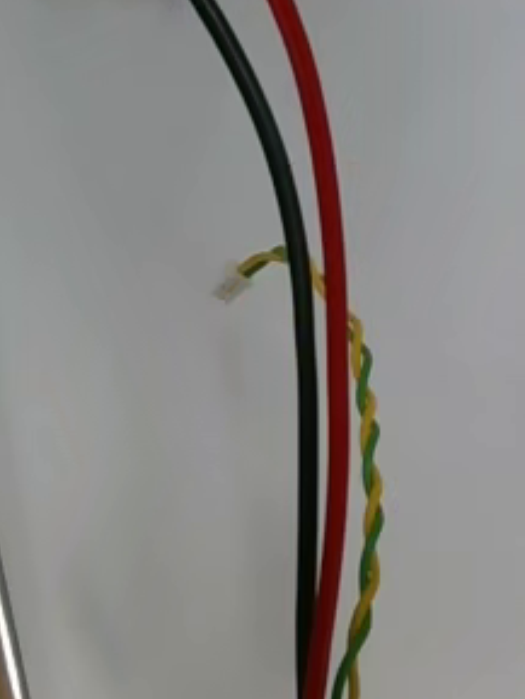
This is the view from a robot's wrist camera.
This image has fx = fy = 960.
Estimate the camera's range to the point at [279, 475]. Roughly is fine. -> 18 cm
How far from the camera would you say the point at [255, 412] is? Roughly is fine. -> 18 cm
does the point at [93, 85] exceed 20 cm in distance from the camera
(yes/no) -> no
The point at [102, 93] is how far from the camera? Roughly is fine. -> 17 cm
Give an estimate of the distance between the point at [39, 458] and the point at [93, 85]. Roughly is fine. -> 7 cm
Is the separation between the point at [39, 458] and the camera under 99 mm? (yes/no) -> no
